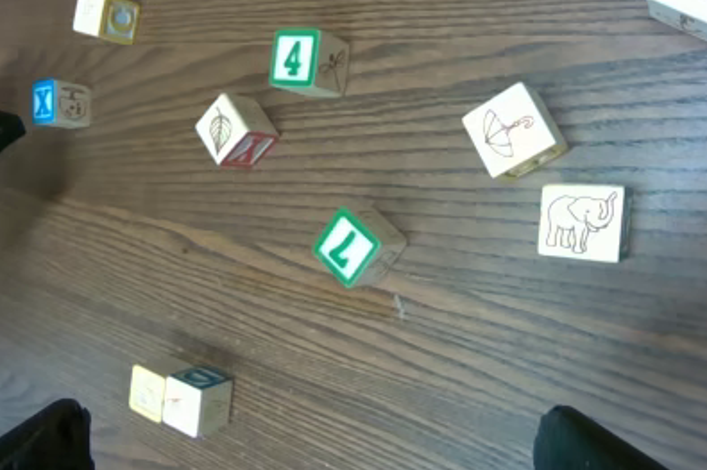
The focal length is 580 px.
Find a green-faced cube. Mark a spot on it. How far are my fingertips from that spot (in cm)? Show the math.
Where the fingertips would meet: at (326, 433), depth ≈ 9.5 cm
Green-faced cube: at (310, 52), depth ≈ 29.5 cm
Ahead = object depth - fingertip depth = 29.5 - 9.5 = 20.0 cm
Right of the fingertips ≈ -0.9 cm
Down from the fingertips ≈ -12.0 cm
Straight-line distance = √(ahead² + right² + down²) = √(20.0² + (-0.9)² + (-12.0)²) = 23.3 cm
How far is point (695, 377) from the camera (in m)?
0.23
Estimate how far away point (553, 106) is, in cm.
25.9
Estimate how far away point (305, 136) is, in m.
0.34
